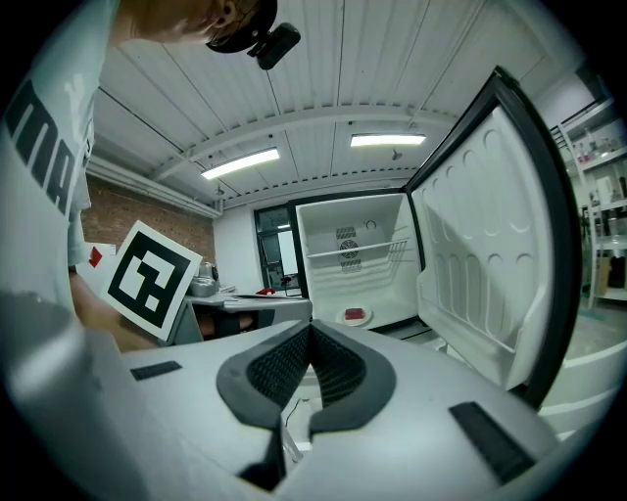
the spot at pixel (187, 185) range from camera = 7.8 feet
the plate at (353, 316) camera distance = 1.6 feet
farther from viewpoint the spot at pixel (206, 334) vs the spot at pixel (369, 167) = the spot at pixel (369, 167)
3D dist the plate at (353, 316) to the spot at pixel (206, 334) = 1.6 feet
